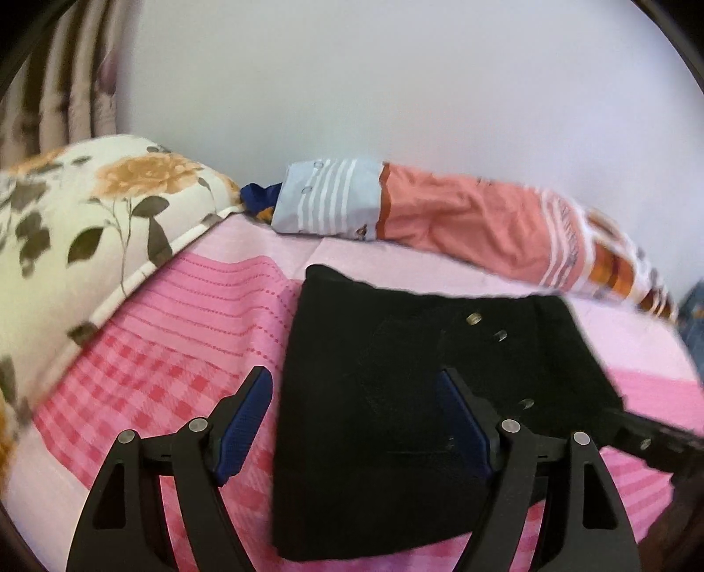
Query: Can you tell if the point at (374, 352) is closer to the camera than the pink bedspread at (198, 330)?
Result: Yep
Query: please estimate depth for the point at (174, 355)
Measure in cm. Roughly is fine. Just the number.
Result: 20
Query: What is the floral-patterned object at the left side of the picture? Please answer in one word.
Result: Pillow
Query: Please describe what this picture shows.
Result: The picture shows a folded black garment lying on pink and white fabric, with a floral-patterned item to the left, a multicoloured patterned cloth behind it, and black gripper fingers in the foreground.
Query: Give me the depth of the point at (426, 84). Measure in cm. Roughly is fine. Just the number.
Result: 36
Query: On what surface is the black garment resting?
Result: A pink and white bedsheet
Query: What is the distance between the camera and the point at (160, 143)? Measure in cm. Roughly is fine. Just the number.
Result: 47
